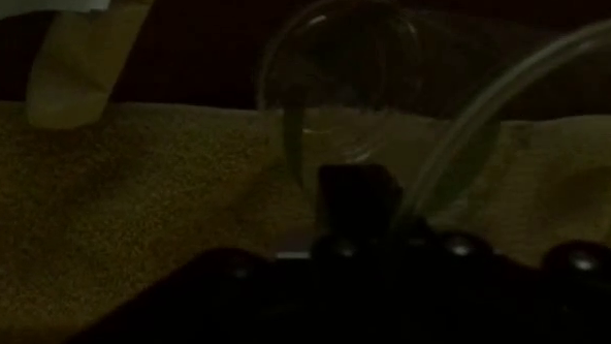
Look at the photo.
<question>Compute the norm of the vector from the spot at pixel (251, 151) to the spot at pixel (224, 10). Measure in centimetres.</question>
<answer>approximately 5.9 centimetres</answer>
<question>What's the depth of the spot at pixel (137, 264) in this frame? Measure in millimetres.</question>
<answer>approximately 308 millimetres</answer>
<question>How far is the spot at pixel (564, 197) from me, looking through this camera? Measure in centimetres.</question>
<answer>approximately 39.7 centimetres</answer>
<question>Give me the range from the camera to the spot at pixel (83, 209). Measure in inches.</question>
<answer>approximately 11.4 inches</answer>
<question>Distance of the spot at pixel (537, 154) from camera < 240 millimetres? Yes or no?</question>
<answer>no</answer>
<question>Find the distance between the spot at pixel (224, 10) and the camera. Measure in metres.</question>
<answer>approximately 0.284 metres</answer>
